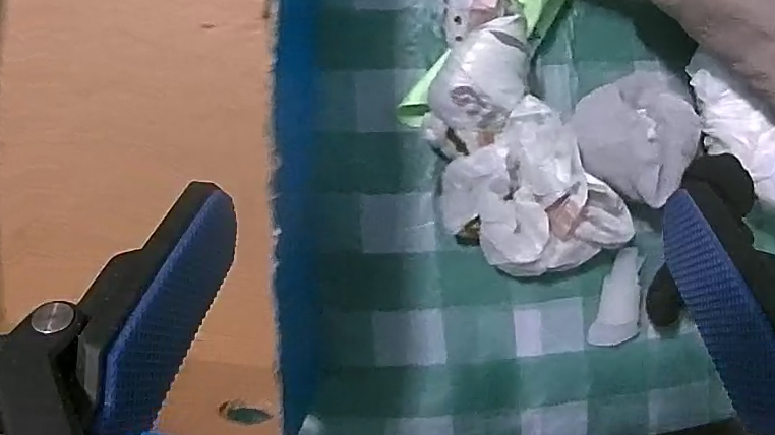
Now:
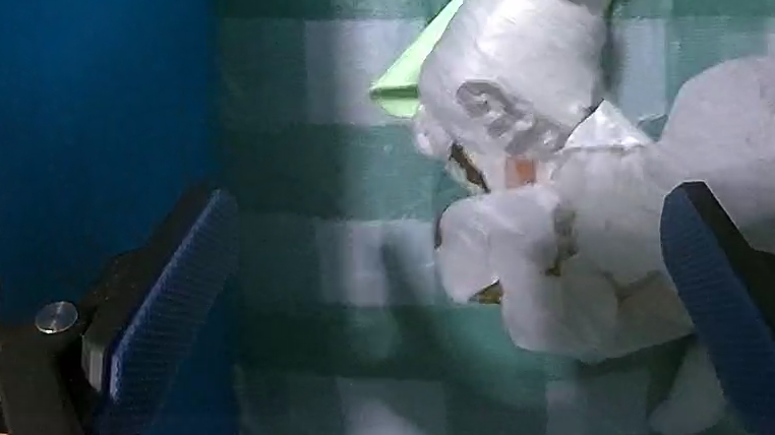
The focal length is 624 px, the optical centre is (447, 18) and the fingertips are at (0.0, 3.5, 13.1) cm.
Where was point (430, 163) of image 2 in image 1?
[434, 149]
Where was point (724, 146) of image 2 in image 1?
[603, 126]
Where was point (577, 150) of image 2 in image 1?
[515, 119]
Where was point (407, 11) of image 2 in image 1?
[416, 64]
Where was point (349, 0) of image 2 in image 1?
[381, 57]
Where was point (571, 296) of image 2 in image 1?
[520, 214]
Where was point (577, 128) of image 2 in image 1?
[514, 108]
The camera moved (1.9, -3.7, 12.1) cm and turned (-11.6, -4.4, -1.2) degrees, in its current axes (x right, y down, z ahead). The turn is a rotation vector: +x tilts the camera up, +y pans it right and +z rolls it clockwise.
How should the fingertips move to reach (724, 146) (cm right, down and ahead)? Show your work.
Match in image 1: (603, 126)
Lens distortion: large, but it has little effect on this depth
Corrected for the turn = (603, 126) rotated by (11.6, 4.4, 1.2) degrees = (651, 3)
Parallax in y = 3 - 146 = -143 px
Pixels from centre = 3 - 18 = -15 px
Depth = (focal length * move down - pixels from centre * move ahead) / parallax = (624 * (-3.7) - (-15) * 12.1) / (-143) = (-2308.8 - (-181.5)) / (-143) = -2127.3 / (-143) = 14.9 cm
Right of the camera: about 7.2 cm
Down from the camera: about 3.3 cm
Offset = (right, down, depth) - fingertips = (7.2, 3.3, 14.9) - (0.0, 3.5, 13.1) = (7.2, -0.2, 1.8) cm
Between the fingers? no
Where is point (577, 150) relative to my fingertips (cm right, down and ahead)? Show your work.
Match in image 1: (515, 119)
Lens distortion: small
Corrected for the turn = (515, 119) rotated by (11.6, 4.4, 1.2) degrees = (562, -6)
Parallax in y = -6 - 150 = -156 px
Pixels from centre = -6 - 18 = -24 px
Depth = (focal length * move down - pixels from centre * move ahead) / parallax = (624 * (-3.7) - (-24) * 12.1) / (-156) = (-2308.8 - (-290.4)) / (-156) = -2018.4 / (-156) = 12.9 cm
Right of the camera = (x - centre x) * depth / focal length = (577 - 447) * 12.9 / 624 = 2.7 cm
Down from the camera = (y - centre y) * depth / focal length = (150 - 18) * 12.9 / 624 = 2.7 cm
Offset = (right, down, depth) - fingertips = (2.7, 2.7, 12.9) - (0.0, 3.5, 13.1) = (2.7, -0.8, -0.2) cm
Between the fingers? maybe
